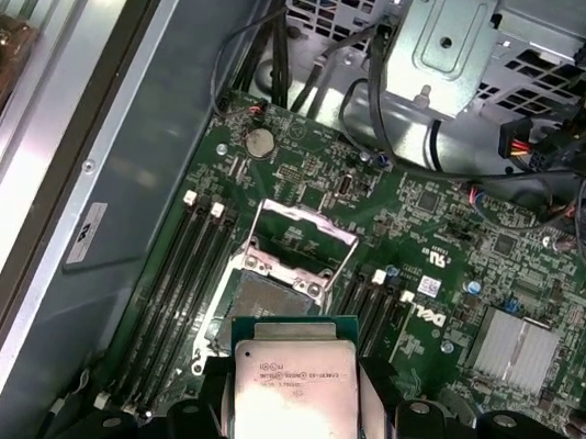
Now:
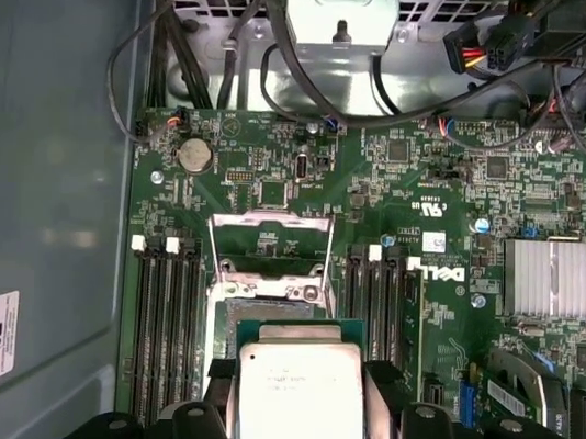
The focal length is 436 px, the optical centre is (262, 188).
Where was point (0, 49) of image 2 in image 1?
[175, 25]
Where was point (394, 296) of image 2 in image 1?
[380, 318]
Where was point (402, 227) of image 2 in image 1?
[407, 265]
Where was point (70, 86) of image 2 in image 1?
[193, 57]
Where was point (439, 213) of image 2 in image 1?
[442, 264]
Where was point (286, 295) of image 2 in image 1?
[293, 284]
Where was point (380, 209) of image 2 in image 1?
[395, 243]
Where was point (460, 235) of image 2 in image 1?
[452, 288]
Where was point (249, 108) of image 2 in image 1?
[318, 120]
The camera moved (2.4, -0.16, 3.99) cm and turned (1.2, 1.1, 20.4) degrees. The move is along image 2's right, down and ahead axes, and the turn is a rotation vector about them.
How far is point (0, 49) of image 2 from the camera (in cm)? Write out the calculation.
In image 1: (175, 25)
Lens distortion: small
Without the rotation = (175, 25) rotated by (-1.2, -1.1, -20.4) degrees = (117, 76)
Disparity in x = 117 - 0 = 117 px
Pixels from centre = 117 - 262 = -145 px
Depth = (focal length × move right - pixels from centre × move ahead) / disparity = (436 × 2.4 - (-145) × 3.99) / 117 = (1046.4 - (-578.55)) / 117 = 1624.95 / 117 = 13.9 cm
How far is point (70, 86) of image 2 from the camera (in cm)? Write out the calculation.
In image 1: (193, 57)
Lens distortion: small
Without the rotation = (193, 57) rotated by (-1.2, -1.1, -20.4) degrees = (145, 100)
Disparity in x = 145 - 70 = 75 px
Pixels from centre = 145 - 262 = -117 px
Depth = (focal length × move right - pixels from centre × move ahead) / disparity = (436 × 2.4 - (-117) × 3.99) / 75 = (1046.4 - (-466.83)) / 75 = 1513.23 / 75 = 20.2 cm
